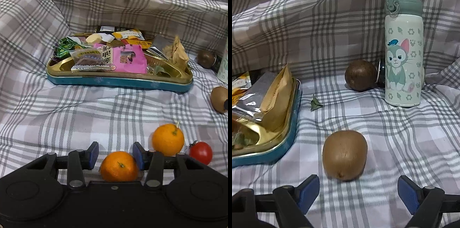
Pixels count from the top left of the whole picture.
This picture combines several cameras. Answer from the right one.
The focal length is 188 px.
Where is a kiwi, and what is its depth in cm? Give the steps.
Location: (344, 155)
Edge pixels: (343, 181), (346, 130)
Apparent size = √((346 - 343)² + (181 - 130)²) = 51 px
Real size ≈ 5.7 cm
Distance = focal length × real size / apparent size = 188 × 5.7 / 51 = 21.0 cm
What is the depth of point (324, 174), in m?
0.219
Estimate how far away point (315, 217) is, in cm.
18.0
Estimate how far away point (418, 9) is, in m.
0.230
